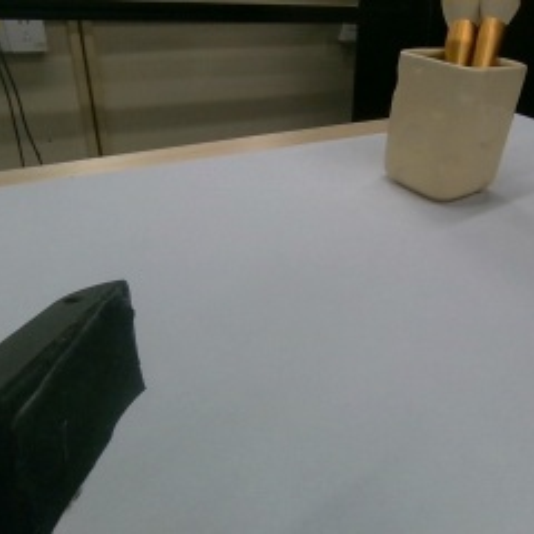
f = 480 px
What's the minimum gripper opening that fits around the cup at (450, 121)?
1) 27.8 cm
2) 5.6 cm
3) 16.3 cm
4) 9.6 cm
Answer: 4) 9.6 cm
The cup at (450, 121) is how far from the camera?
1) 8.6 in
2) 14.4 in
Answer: 2) 14.4 in
